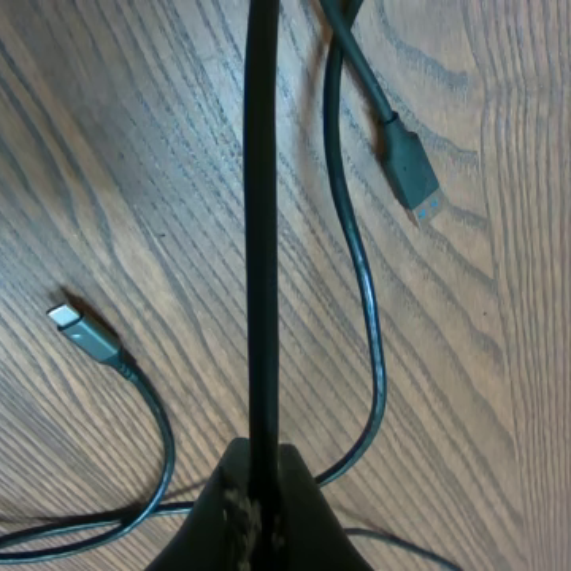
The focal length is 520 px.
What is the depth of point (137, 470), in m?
0.229
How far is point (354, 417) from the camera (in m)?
0.253
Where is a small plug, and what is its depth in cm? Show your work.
Location: (405, 157)
Endpoints: (387, 178), (428, 161)
Size in the image = √((428 − 387)² + (178 − 161)²) = 44 px
True size ≈ 1.6 cm
Distance = focal length × true size ÷ size in the image = 520 × 1.6 ÷ 44 = 18.9 cm
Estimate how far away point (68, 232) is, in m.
0.165
